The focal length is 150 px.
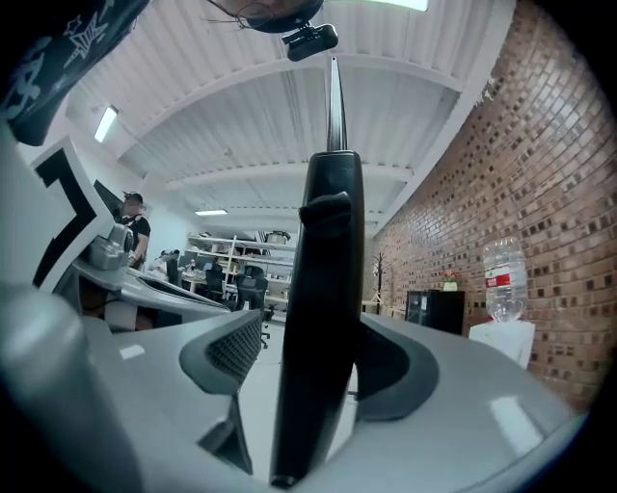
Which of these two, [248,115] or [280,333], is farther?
[280,333]

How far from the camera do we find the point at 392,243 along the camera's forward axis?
7.226ft

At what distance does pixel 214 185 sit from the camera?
2338mm

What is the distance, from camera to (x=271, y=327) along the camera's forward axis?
2156 mm

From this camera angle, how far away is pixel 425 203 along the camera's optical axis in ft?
4.349

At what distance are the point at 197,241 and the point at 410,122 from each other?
4470 millimetres

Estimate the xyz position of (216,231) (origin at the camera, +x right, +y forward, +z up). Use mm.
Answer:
(-2555, 3625, 318)

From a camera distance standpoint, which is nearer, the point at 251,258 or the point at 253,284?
the point at 253,284

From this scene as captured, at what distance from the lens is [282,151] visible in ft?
5.477

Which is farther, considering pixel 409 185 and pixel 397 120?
pixel 409 185

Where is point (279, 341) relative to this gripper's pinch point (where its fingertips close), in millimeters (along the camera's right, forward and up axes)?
(-400, 1637, -1289)

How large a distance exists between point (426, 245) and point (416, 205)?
0.520 metres

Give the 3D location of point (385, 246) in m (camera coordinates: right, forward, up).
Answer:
(1.427, 2.547, -0.074)

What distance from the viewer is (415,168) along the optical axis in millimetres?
1594

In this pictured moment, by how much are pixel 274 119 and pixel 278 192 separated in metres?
1.314

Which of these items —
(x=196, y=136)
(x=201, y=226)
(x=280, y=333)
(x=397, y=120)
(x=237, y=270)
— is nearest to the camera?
(x=397, y=120)

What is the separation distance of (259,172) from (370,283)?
10.133ft

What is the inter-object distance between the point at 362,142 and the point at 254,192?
1980 millimetres

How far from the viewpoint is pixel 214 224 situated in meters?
3.347

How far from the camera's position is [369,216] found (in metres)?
2.913

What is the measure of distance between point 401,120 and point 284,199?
2.211 m

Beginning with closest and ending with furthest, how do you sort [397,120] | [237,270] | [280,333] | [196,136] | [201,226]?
1. [397,120]
2. [196,136]
3. [280,333]
4. [237,270]
5. [201,226]

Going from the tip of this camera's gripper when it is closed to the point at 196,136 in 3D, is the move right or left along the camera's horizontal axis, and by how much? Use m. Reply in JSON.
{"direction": "left", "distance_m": 1.466}

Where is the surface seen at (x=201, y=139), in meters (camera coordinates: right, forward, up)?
(-1.413, 1.419, 1.376)

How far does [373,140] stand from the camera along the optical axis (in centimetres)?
136.4

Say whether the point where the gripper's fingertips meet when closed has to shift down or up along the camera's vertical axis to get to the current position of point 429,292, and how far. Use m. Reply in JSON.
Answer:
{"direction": "down", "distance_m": 0.277}

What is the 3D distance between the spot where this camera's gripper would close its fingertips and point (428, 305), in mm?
1097
